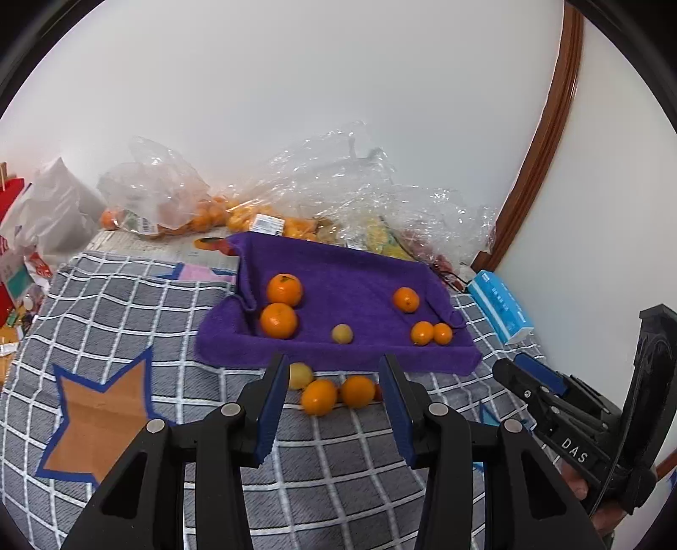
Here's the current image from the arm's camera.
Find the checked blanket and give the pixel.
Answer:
x=126, y=305
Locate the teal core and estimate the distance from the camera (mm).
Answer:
I can't see the teal core here.
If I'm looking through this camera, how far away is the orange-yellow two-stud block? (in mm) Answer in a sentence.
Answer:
I can't find the orange-yellow two-stud block in this picture.
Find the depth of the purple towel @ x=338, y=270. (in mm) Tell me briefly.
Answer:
Looks like 427 mm.
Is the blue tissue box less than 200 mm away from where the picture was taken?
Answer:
Nope.
